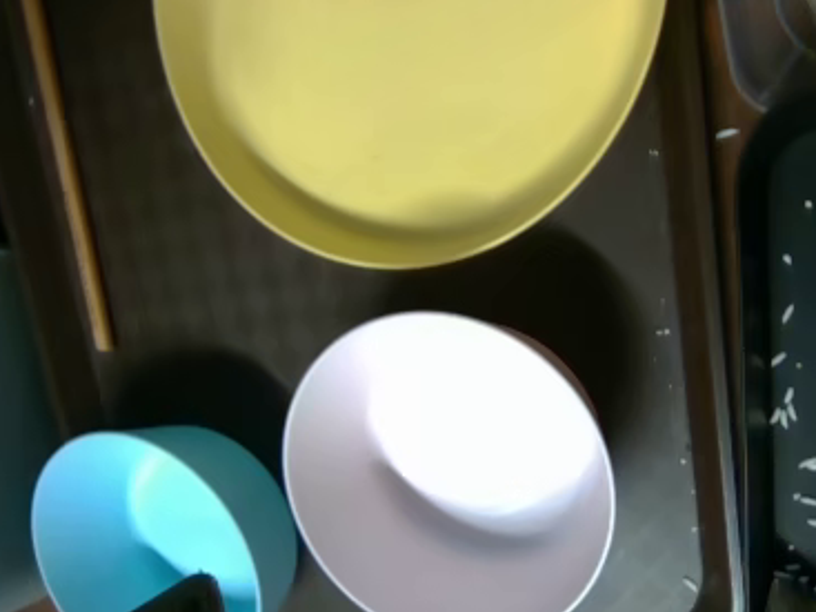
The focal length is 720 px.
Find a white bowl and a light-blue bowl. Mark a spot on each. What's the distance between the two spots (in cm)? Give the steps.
White bowl: at (450, 481), depth ≈ 29.2 cm
Light-blue bowl: at (158, 501), depth ≈ 34.7 cm
Difference across the image ≈ 14.4 cm
Depth difference = 34.7 − 29.2 = 5.5 cm
Total distance = √(difference across the image² + depth difference²) = √(14.4² + 5.5²) = 15.4 cm
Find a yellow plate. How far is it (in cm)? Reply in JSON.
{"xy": [405, 103], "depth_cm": 26.1}
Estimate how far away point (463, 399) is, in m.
0.279
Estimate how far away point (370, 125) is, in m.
0.268
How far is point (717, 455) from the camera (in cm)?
25.5
